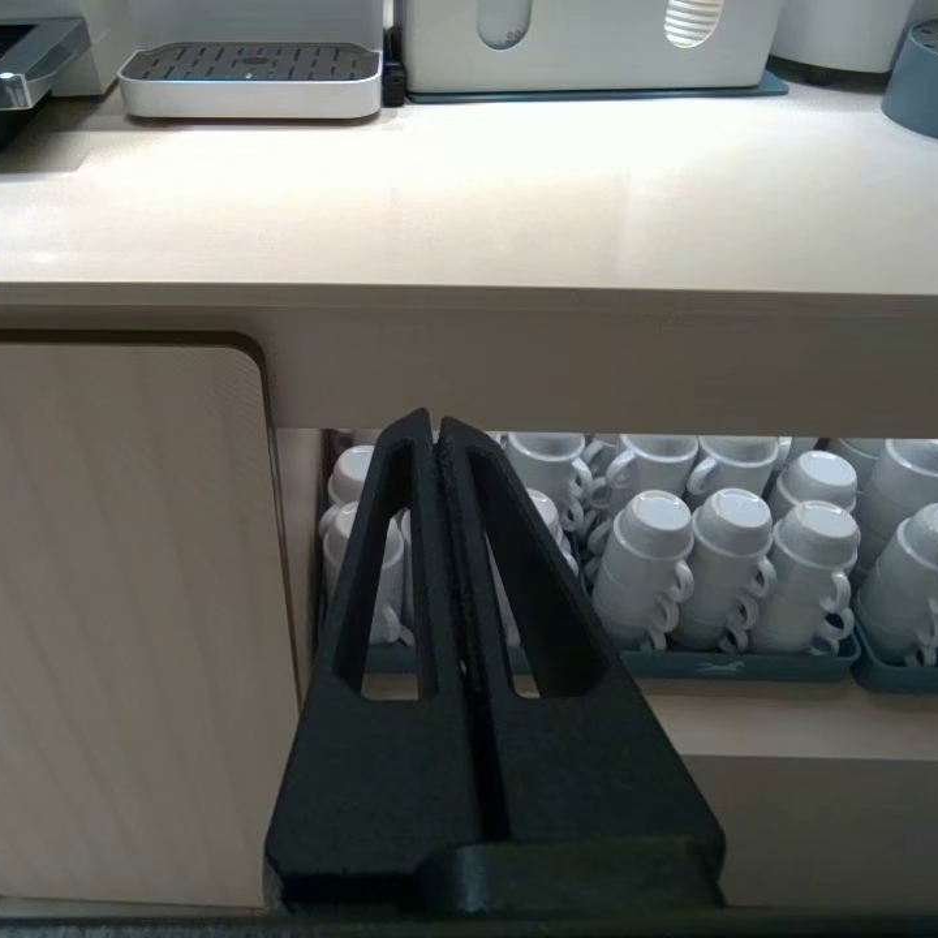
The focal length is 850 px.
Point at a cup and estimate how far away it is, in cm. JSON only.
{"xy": [740, 457], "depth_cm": 80.5}
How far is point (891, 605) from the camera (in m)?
0.82
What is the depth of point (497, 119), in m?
0.63
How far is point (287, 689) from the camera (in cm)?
70.3
